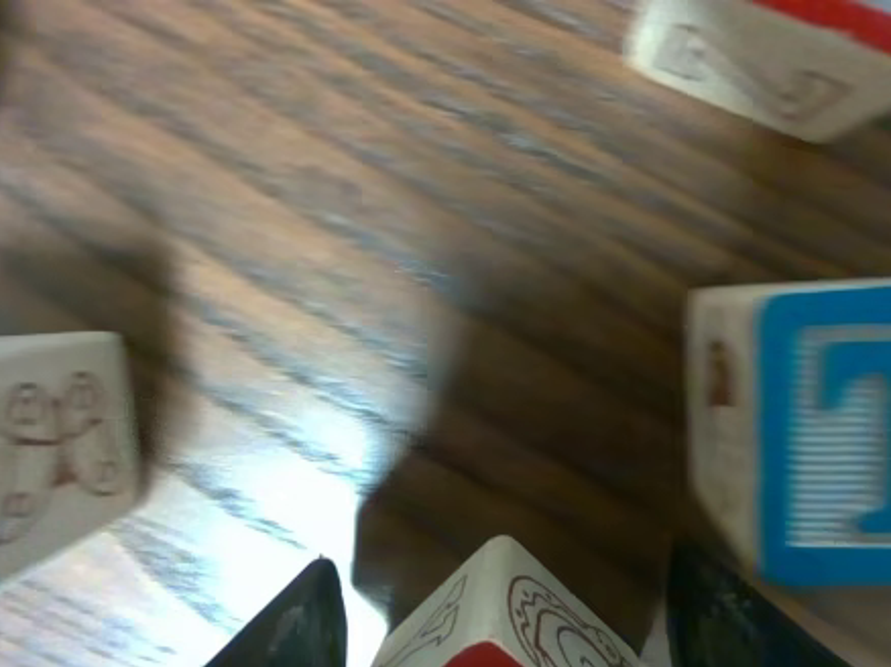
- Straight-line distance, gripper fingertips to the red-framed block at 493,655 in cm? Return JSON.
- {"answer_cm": 2.5}
